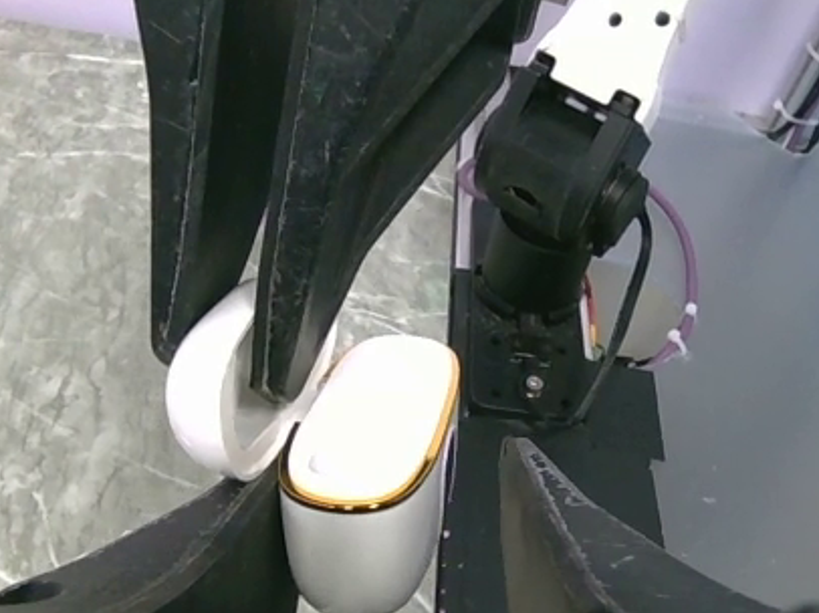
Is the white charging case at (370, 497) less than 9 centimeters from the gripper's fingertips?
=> Yep.
